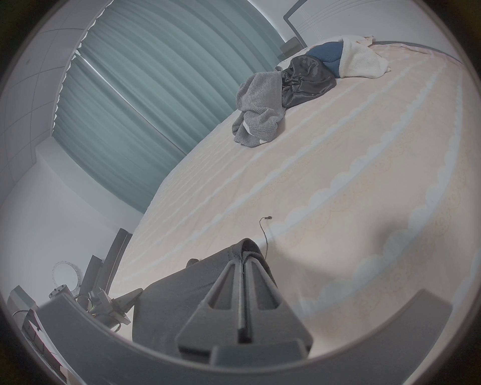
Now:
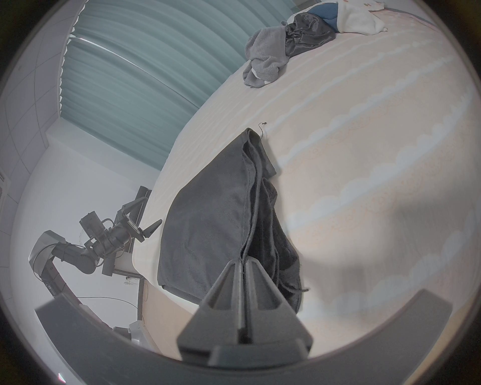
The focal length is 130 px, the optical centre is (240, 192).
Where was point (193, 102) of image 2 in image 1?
[180, 147]
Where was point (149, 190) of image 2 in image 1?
[130, 234]
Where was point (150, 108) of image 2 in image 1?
[137, 149]
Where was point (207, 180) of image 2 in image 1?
[186, 299]
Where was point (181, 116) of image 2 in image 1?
[168, 161]
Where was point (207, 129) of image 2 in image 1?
[189, 189]
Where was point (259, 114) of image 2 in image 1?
[258, 194]
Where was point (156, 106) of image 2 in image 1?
[144, 147]
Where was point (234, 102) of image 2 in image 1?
[221, 160]
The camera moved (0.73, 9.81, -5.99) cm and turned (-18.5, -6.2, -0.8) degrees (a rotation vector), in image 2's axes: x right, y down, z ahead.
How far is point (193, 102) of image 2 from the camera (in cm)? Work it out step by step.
Match in image 1: (180, 147)
Lens distortion: too large to triangulate
Depth ≈ 133.3 cm
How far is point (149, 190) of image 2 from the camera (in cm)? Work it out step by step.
Match in image 1: (130, 234)
Lens distortion: too large to triangulate
Depth ≈ 216.9 cm
